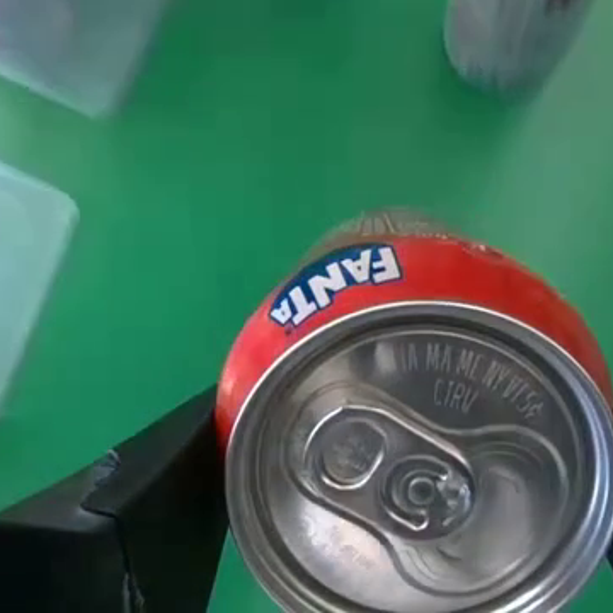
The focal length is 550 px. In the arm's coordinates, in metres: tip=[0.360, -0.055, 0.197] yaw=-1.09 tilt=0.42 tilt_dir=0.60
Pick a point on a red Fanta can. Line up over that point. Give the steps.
Red Fanta can: pixel (419, 446)
Where the gripper would land: (408, 407)
Offset right in the image ~ 0.001 m
Offset up in the image ~ -0.002 m
Image right, in the arm's axes = (cos(yaw), sin(yaw)) = (cos(-1.09), sin(-1.09)) = (0.462, -0.887)
Image up, in the arm's axes = (-sin(yaw), cos(yaw)) = (0.887, 0.462)
Move = offset right * image right + offset up * image up = 0.001 * (0.462, -0.887) + (-0.002) * (0.887, 0.462) = (-0.001, -0.002) m
Target = tip + move = (0.360, -0.055) + (-0.001, -0.002) = (0.359, -0.057) m
Distance to move = sqrt((-0.001)**2 + (-0.002)**2) = 0.002 m
Lined up already (within 0.02 m)? 0.002 < 0.02, so yes
